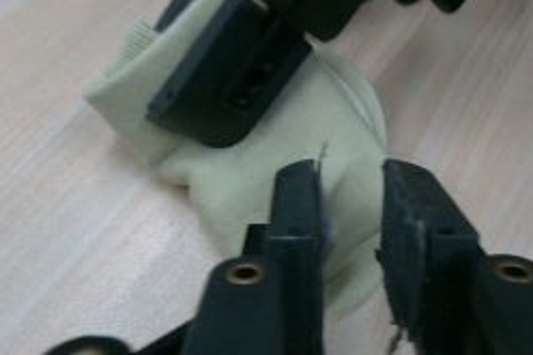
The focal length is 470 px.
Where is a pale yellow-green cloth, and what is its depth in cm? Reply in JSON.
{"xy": [325, 117], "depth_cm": 11.2}
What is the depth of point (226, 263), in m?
0.071
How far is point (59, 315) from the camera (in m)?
0.118
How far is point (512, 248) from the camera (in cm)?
14.1
